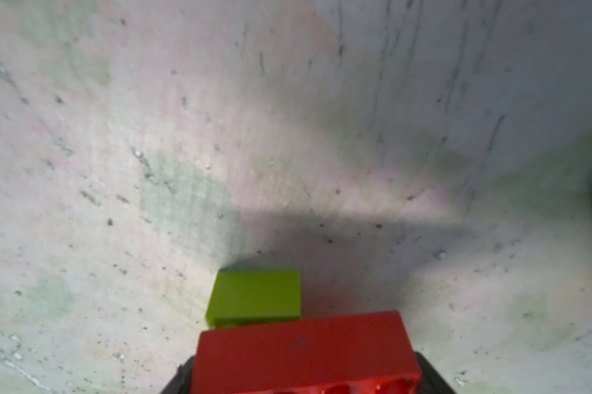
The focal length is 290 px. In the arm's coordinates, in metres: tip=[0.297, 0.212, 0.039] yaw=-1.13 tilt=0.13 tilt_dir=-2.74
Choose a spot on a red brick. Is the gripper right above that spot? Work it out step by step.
Red brick: pixel (306, 348)
Spot straight below the gripper: (300, 365)
Error right in the picture ≈ 0.001 m
Error up in the picture ≈ 0.018 m
Picture right, in the arm's axes = (cos(yaw), sin(yaw)) = (cos(-1.13), sin(-1.13)) = (0.427, -0.904)
Picture up, in the arm's axes = (-sin(yaw), cos(yaw)) = (0.904, 0.427)
Move = error right × picture right + error up × picture up = 0.001 × (0.427, -0.904) + 0.018 × (0.904, 0.427) = (0.017, 0.007) m
Target = tip + move = (0.297, 0.212) + (0.017, 0.007) = (0.314, 0.219) m
Distance to move = √(0.017² + 0.007²) = 0.018 m
Lined up (within 0.02 m)? 0.018 < 0.02, so yes
